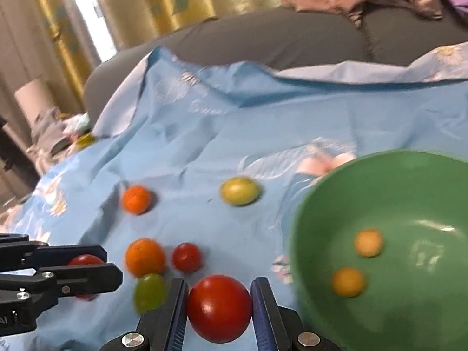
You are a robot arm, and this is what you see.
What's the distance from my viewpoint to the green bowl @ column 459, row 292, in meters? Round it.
0.17 meters.

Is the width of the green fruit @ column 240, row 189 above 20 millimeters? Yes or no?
Yes.

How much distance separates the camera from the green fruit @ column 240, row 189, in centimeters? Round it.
34 centimeters.

